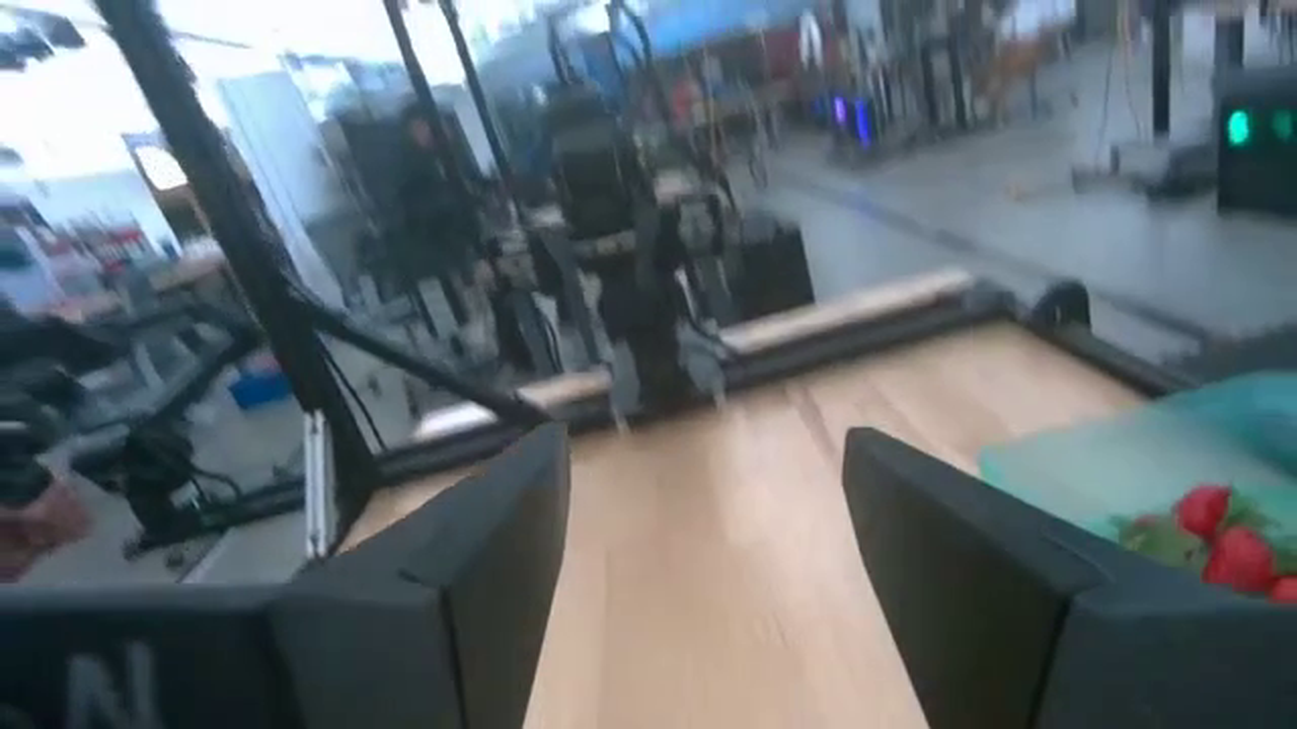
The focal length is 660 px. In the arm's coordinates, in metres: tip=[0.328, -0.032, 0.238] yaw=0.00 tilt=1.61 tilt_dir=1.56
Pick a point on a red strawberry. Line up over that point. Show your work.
Red strawberry: at (1204, 505)
Going straight down, the gripper lands: below the image
Error right in the image ≈ 0.246 m
Error up in the image ≈ 0.218 m
Image right, in the arm's axes = (cos(yaw), sin(yaw)) = (cos(0.00), sin(0.00)) = (1.000, 0.000)
Image up, in the arm's axes = (-sin(yaw), cos(yaw)) = (0.000, 1.000)
Move = error right * image right + error up * image up = 0.246 * (1.000, 0.000) + 0.218 * (0.000, 1.000) = (0.246, 0.218) m
Target = tip + move = (0.328, -0.032) + (0.246, 0.218) = (0.574, 0.186) m
Distance to move = sqrt(0.246^2 + 0.218^2) = 0.329 m
Lined up to begin with (within 0.02 m)? 0.329 >= 0.02, so no
